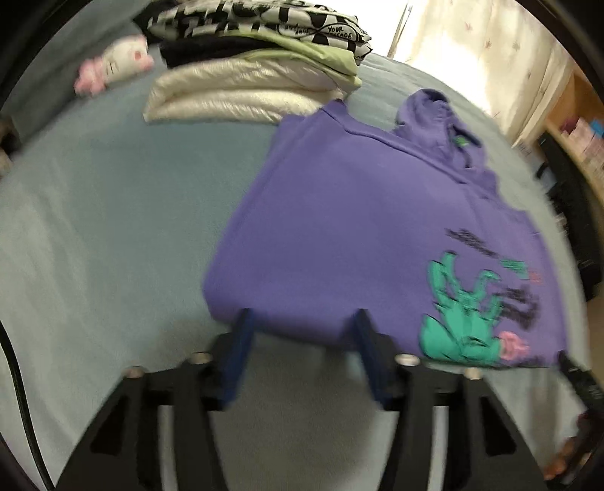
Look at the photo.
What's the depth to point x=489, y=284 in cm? That's 15.5 cm.
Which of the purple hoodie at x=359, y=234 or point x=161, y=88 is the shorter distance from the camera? The nearer one is the purple hoodie at x=359, y=234.
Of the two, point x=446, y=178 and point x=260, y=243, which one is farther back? Point x=446, y=178.
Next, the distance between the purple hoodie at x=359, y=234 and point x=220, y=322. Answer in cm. Roughly 11.1 cm.
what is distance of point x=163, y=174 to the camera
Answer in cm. Its depth is about 19.7 cm.
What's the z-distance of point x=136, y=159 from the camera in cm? About 20.3 cm.
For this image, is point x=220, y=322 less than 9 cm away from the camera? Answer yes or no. no
